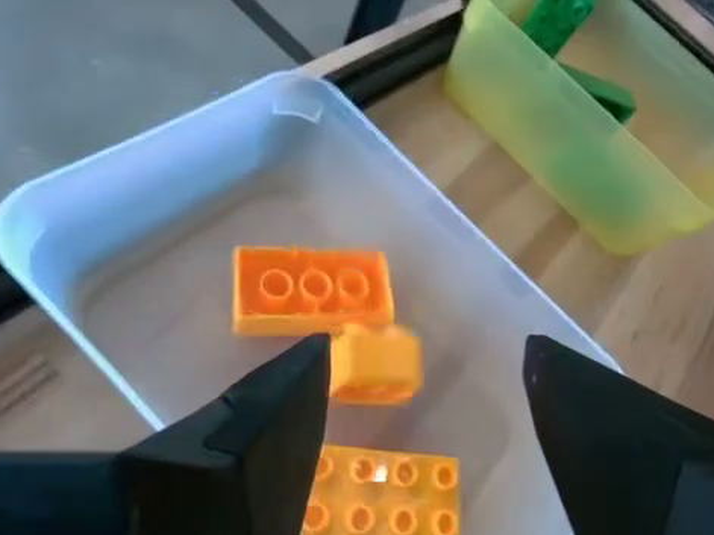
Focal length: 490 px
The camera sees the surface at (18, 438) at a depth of 17.1cm.
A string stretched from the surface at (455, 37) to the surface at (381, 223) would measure 17.5cm.
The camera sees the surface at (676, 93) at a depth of 32.1cm.
